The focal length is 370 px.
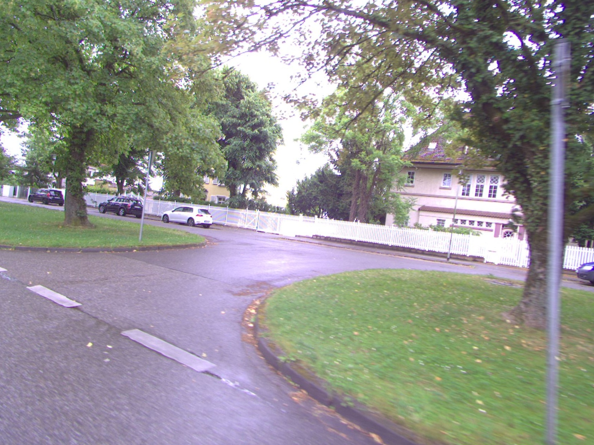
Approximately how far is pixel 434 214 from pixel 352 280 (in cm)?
2321

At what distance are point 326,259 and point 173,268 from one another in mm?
6181

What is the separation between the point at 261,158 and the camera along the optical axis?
103 feet

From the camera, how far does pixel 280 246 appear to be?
17.3 metres

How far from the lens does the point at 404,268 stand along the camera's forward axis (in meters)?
13.5

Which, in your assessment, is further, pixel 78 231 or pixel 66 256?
pixel 78 231

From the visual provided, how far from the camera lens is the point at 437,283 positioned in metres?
9.77

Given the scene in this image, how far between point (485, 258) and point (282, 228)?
14466 mm

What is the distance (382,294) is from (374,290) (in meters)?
0.31

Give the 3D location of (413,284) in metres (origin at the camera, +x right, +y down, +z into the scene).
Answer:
(3.01, 1.55, 9.38)

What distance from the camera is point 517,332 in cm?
567

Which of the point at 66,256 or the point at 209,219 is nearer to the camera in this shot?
the point at 66,256

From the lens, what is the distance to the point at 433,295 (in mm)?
8194

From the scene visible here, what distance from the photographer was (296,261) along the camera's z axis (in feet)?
40.6

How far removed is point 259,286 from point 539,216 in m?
5.47

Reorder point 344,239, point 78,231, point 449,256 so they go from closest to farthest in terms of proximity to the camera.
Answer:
point 78,231
point 449,256
point 344,239

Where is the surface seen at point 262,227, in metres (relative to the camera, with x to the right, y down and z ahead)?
(-2.83, 0.39, 30.03)

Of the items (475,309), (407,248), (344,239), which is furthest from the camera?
(344,239)

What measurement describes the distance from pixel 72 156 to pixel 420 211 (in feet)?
82.1

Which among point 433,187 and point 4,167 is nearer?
point 433,187

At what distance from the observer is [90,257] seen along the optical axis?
31.6 ft

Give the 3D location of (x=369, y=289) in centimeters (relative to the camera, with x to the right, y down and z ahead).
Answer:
(166, 146, 827)

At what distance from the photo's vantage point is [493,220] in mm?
27702
